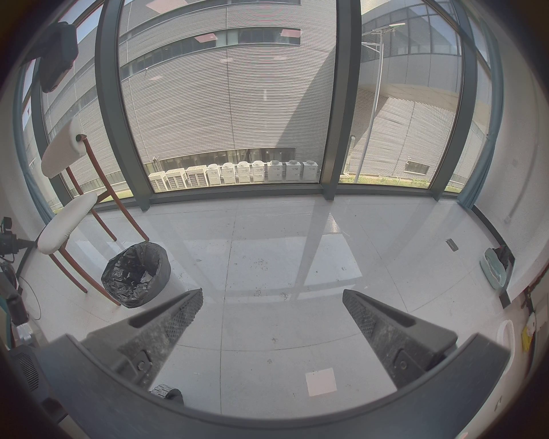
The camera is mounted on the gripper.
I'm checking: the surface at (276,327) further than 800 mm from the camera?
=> no
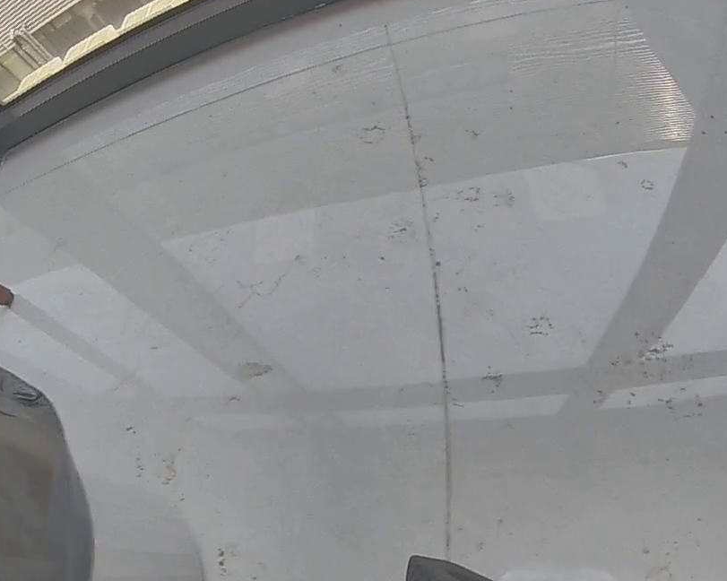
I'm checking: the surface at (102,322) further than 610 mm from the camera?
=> no
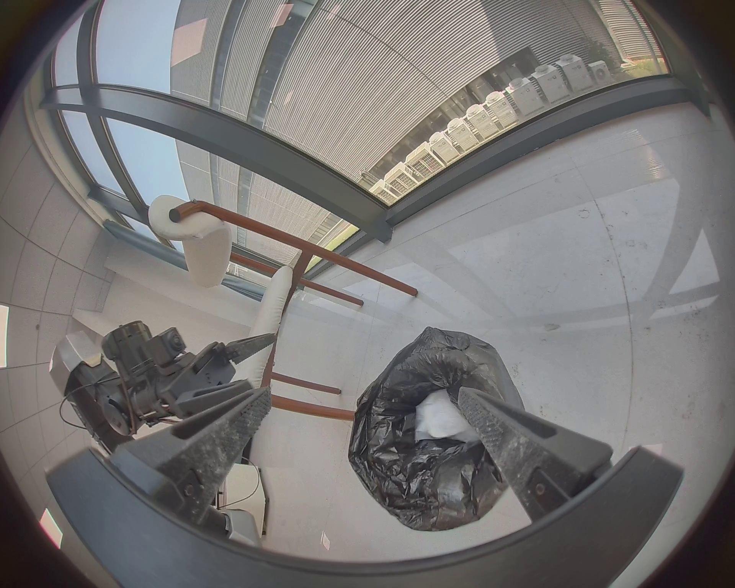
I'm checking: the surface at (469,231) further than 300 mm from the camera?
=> yes
